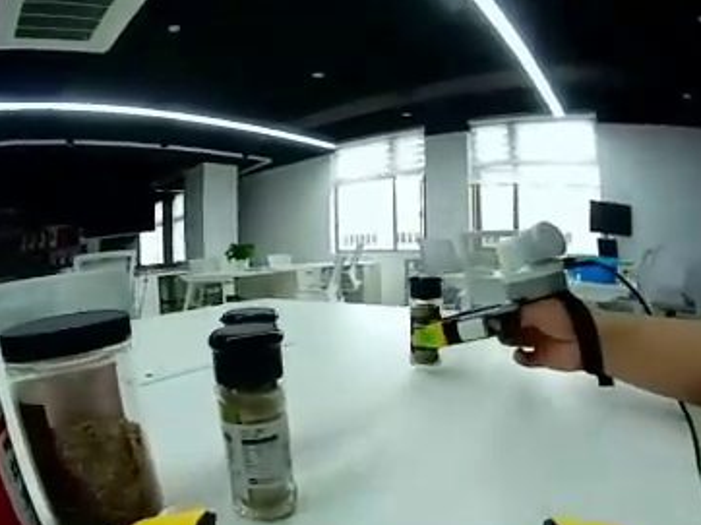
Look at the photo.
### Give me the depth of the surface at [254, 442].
7.5 inches.

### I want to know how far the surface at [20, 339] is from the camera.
5.8 inches.

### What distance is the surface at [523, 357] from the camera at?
16.1 inches.

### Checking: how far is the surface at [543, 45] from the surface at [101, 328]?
145.9 inches.

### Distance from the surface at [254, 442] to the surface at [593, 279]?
92.9 inches.

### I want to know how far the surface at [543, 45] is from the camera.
111.9 inches.

